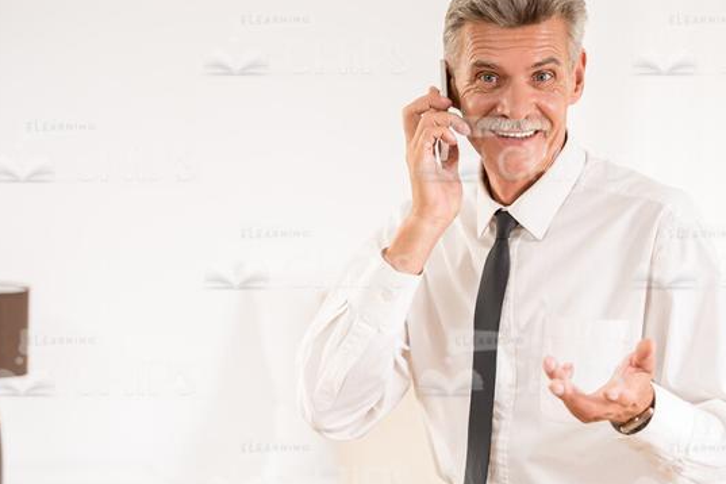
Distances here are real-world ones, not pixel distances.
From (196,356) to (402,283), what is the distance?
4.70 ft

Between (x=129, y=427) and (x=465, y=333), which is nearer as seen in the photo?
(x=465, y=333)

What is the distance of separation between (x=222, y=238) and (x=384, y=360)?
131cm

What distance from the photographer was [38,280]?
3.14 m

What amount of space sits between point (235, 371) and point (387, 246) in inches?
53.8

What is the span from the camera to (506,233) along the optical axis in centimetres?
203

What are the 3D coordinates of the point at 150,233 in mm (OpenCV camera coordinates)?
(-600, -25, 3178)

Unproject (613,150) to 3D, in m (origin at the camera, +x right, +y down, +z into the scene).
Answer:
(0.73, -0.27, 3.31)

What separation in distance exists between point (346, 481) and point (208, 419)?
1.48 ft

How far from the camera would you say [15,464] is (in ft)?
10.4

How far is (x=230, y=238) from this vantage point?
3194 millimetres

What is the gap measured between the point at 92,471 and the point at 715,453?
6.42 ft

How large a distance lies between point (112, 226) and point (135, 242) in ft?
0.26

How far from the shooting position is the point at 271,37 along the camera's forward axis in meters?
3.17

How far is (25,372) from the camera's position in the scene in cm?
291

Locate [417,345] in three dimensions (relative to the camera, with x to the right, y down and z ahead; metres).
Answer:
(0.10, 0.19, 2.07)

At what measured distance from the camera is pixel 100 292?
3170 mm

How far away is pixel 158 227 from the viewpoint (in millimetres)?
3178

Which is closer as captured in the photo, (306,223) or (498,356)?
(498,356)

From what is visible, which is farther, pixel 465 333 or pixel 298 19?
pixel 298 19

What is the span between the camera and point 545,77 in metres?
2.06
